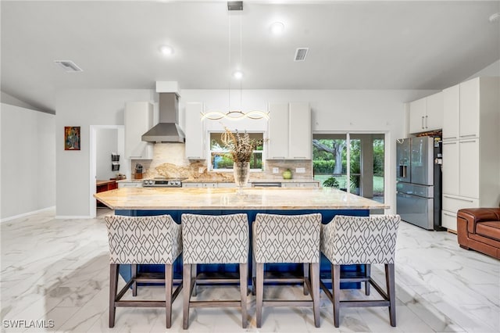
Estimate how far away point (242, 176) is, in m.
2.600
